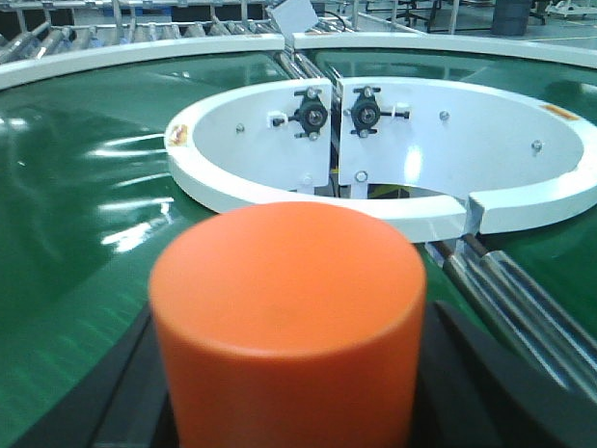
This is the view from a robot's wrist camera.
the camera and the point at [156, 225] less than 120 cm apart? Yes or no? yes
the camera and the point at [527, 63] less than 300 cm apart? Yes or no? yes
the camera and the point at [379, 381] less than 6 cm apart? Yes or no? no
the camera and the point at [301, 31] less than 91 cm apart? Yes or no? no
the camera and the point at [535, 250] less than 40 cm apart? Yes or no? no
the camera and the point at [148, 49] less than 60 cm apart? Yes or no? no
